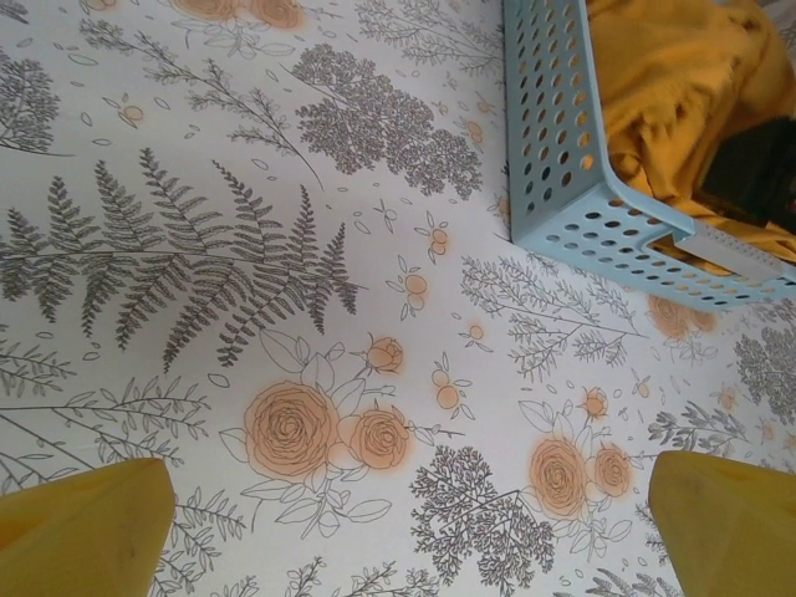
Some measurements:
Prompt: Quick check: fingertips to the cloth at (694, 71), along the approach axis, how far in mm? Return JSON.
Response: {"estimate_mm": 215}

Prompt: Give me the in-plane correction for aiming the gripper at the cloth at (694, 71). Use mm. Return JSON. Use signs: + is right and up.
Response: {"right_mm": 154, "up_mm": 70}

Prompt: How far is the basket at (576, 214) beyond where the jaws currently end, along the gripper axis in mm? Return JSON.
Response: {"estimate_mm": 185}

